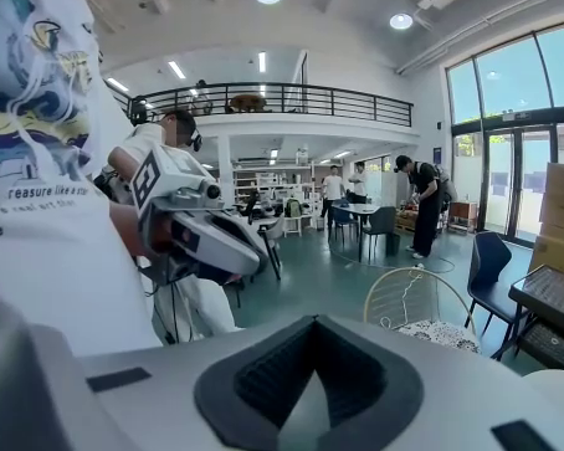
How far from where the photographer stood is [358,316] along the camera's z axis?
55.66 inches

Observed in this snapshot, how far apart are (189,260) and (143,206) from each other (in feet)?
0.275

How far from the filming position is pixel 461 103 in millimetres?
2372

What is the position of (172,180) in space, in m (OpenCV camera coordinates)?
(-0.128, -0.051, 0.209)

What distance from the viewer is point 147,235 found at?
0.204 m

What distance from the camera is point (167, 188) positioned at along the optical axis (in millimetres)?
209

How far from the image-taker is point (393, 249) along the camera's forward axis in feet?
8.169

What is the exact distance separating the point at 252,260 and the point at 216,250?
3.9 cm

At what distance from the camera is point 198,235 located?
7.65 inches

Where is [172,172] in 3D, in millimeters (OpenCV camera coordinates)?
(-129, -61, 208)

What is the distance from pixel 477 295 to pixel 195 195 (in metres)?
1.495

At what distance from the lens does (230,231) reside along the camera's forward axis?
0.232 meters

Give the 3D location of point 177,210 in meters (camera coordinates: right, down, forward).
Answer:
(-0.118, -0.017, 0.206)

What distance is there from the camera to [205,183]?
249mm

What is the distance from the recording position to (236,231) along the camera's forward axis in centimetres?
22.9
